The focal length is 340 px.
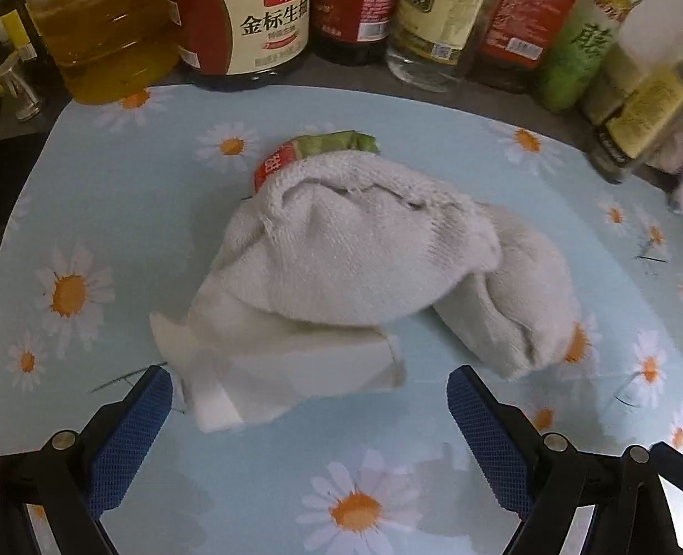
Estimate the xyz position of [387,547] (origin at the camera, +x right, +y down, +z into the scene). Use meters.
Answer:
(0.027, 0.137, 0.134)

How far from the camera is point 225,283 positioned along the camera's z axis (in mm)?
122

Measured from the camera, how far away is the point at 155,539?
0.391 feet

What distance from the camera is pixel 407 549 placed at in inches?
5.30

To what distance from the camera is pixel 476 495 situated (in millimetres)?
147

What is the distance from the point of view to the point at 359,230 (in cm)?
10.2

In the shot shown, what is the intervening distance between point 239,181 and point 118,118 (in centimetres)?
12.0

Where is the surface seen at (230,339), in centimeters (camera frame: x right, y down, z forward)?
(-3.7, 2.1, 10.9)

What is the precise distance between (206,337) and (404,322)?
102mm

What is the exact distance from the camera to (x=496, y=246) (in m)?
0.12

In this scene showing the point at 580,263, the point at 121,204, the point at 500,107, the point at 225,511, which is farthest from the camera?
the point at 500,107

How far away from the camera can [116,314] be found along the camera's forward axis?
15.4 centimetres

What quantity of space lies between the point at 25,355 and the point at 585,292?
36.3 centimetres

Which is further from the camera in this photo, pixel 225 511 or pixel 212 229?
pixel 212 229

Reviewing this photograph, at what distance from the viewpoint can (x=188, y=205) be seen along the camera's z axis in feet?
0.59

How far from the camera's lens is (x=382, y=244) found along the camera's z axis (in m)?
0.10

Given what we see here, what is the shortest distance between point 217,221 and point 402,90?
0.546ft

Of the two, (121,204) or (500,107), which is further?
(500,107)

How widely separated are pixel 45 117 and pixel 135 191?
15.8cm

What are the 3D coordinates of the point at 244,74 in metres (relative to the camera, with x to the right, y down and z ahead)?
(-0.062, -0.137, 0.195)

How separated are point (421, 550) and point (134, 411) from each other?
0.16 m

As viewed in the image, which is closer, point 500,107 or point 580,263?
point 580,263

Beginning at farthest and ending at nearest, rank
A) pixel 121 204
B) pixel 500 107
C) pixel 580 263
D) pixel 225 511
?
pixel 500 107
pixel 580 263
pixel 121 204
pixel 225 511
